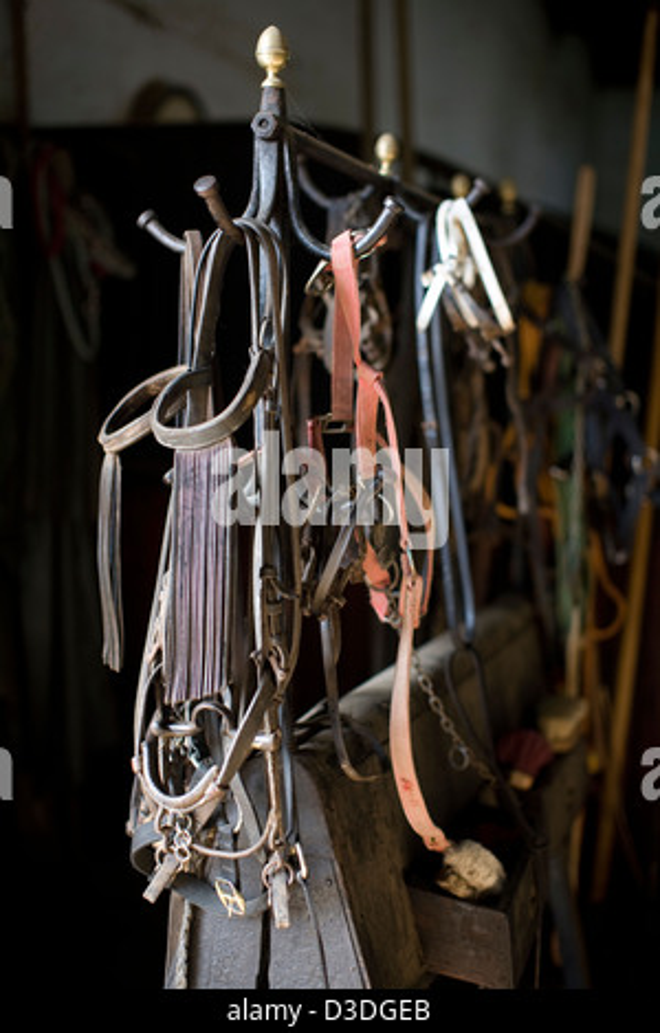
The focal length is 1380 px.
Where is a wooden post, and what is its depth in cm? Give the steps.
Location: (575, 280)
Edges: (570, 693), (584, 165)
Size in pixels = sqrt((584 - 570)^2 + (693 - 165)^2) = 528 px
Actual size: about 99.6 cm
Depth = focal length * actual size / size in pixels = 1380 * 99.6 / 528 = 260.3 cm
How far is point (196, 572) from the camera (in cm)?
130.5
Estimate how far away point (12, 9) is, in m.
1.54
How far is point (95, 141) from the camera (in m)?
2.43
